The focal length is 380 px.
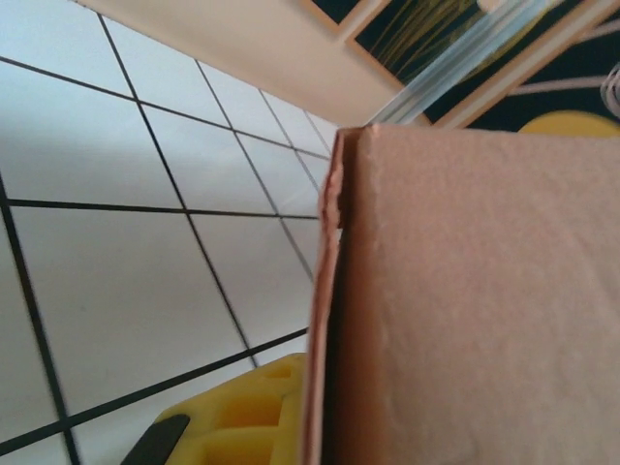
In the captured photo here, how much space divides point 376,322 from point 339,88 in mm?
603

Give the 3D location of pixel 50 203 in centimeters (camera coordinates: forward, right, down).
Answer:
(18.4, -12.5, -1.5)

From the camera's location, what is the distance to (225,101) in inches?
15.28

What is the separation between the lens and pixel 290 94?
0.545 metres

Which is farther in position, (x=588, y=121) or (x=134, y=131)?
(x=588, y=121)

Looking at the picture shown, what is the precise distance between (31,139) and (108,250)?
0.237ft

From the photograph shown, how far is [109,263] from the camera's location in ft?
0.621

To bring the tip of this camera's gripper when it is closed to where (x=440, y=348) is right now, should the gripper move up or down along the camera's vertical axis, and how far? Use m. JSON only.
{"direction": "up", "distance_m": 0.018}

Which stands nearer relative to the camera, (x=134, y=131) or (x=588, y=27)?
(x=134, y=131)

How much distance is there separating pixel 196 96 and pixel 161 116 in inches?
2.70

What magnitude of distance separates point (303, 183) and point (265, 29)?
0.193 meters

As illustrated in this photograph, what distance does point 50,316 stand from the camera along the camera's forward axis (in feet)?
0.510

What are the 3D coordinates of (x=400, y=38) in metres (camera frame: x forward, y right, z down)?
(0.582, 0.141, -0.300)

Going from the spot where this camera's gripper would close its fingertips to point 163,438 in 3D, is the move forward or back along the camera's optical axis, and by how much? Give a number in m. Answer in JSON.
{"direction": "back", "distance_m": 0.036}

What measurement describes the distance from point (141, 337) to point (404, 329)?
0.515 feet

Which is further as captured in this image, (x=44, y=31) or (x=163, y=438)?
(x=44, y=31)

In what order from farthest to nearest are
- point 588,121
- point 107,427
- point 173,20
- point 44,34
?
point 588,121 → point 173,20 → point 44,34 → point 107,427

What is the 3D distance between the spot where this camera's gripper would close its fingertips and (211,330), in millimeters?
131

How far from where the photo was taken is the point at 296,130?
0.489 meters

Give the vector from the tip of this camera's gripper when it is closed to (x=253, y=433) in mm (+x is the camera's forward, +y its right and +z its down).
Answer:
(-34, -10, -3)

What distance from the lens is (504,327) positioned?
57mm

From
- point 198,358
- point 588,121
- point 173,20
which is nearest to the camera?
point 198,358

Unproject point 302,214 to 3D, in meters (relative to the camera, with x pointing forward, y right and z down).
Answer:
(0.369, -0.005, -0.019)

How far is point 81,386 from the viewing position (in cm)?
14.9

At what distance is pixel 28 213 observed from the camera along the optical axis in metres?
0.173

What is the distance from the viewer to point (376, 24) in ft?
1.746
